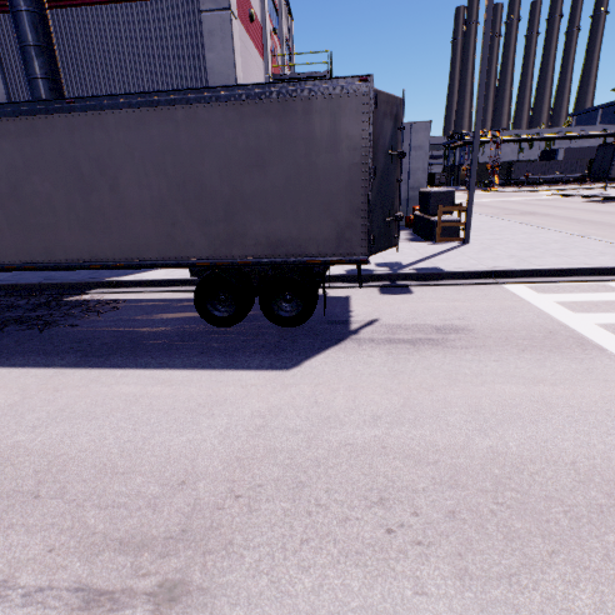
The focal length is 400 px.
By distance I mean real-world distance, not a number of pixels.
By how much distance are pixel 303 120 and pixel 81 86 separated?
11.6 meters

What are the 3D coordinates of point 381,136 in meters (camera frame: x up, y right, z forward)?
(2.80, 1.22, 6.82)

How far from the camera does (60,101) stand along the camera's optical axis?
6782 millimetres

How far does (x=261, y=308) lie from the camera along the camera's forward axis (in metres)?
7.47

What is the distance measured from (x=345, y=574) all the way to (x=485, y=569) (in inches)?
37.7

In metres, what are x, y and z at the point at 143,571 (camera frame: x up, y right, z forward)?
(-1.87, -1.17, 2.70)

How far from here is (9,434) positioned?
4.40 metres

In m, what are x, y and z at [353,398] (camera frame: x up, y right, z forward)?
(-1.14, 0.56, 4.93)

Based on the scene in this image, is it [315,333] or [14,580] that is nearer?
[14,580]

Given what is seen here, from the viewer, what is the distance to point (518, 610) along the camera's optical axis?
7.85 feet

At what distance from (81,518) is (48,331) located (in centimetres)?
579

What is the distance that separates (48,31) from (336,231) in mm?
11890

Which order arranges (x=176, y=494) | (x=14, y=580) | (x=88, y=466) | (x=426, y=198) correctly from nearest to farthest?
1. (x=14, y=580)
2. (x=176, y=494)
3. (x=88, y=466)
4. (x=426, y=198)

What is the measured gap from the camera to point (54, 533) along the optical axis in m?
3.05

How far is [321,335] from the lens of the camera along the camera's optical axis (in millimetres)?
7048

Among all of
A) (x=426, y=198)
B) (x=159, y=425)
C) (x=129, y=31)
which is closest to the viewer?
(x=159, y=425)

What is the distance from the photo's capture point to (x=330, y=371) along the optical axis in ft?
18.6

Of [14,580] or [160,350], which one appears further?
[160,350]

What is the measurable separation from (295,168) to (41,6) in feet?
36.8

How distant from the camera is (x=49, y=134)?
692cm

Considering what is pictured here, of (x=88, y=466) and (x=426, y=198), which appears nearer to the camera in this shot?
(x=88, y=466)

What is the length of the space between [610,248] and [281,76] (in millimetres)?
17736

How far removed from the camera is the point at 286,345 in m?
6.66
